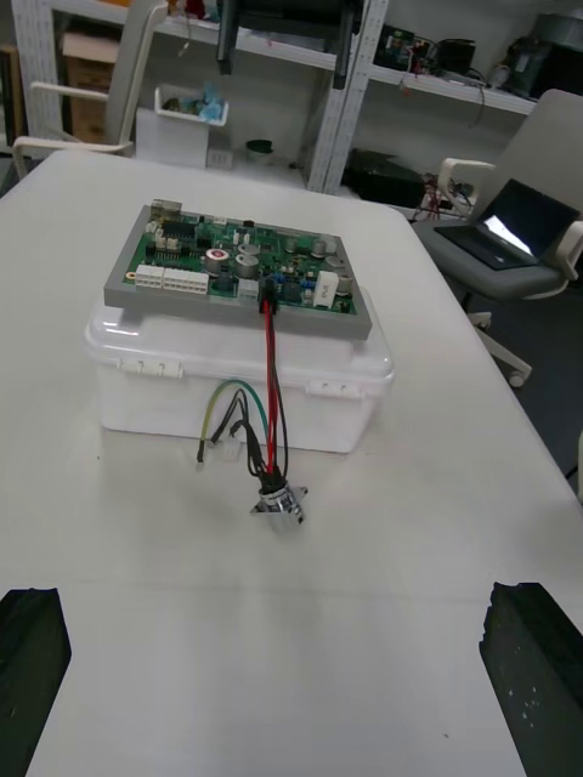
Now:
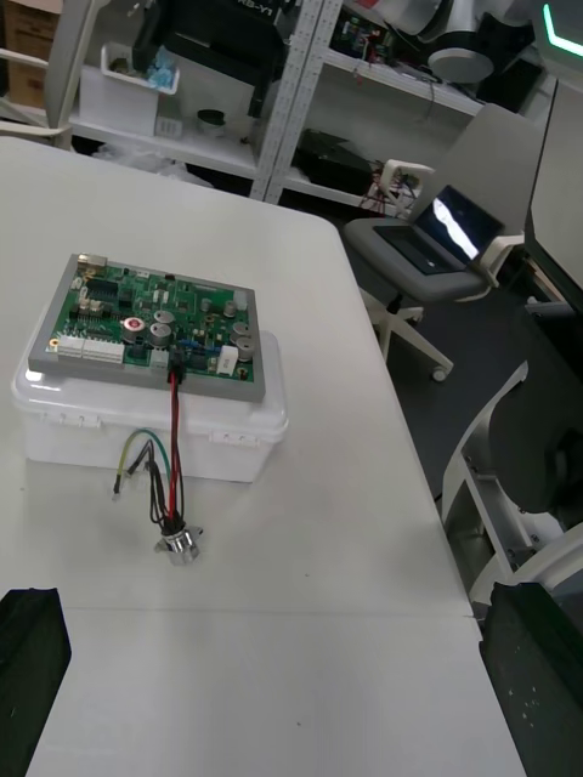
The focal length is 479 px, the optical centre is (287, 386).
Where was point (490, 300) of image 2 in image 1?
[562, 302]
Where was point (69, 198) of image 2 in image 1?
[134, 195]
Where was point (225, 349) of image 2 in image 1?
[323, 274]
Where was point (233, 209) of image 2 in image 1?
[296, 201]
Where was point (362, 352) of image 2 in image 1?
[452, 326]
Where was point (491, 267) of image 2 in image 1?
[569, 256]
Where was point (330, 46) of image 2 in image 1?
[375, 62]
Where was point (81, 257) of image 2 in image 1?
[155, 203]
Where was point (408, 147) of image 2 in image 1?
[459, 156]
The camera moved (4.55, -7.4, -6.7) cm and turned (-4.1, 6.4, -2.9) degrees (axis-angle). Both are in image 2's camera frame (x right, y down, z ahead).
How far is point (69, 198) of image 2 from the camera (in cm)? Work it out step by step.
Match in image 1: (134, 195)
Lens distortion: small
Corrected for the turn = (134, 195) rotated by (4.1, -6.4, 2.9) degrees = (78, 135)
Disparity in y = 135 − 198 = -63 px
Pixels from centre = 135 − 386 = -251 px
Depth = (focal length × move down − pixels from centre × move ahead) / disparity = (479 × (-7.4) − (-251) × (-6.7)) / (-63) = (-3544.6 − 1681.7) / (-63) = -5226.3 / (-63) = 83.0 cm
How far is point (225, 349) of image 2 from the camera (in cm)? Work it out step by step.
Match in image 1: (323, 274)
Lens distortion: small
Corrected for the turn = (323, 274) rotated by (4.1, -6.4, 2.9) degrees = (276, 238)
Disparity in y = 238 − 349 = -111 px
Pixels from centre = 238 − 386 = -148 px
Depth = (focal length × move down − pixels from centre × move ahead) / disparity = (479 × (-7.4) − (-148) × (-6.7)) / (-111) = (-3544.6 − 991.6) / (-111) = -4536.2 / (-111) = 40.9 cm
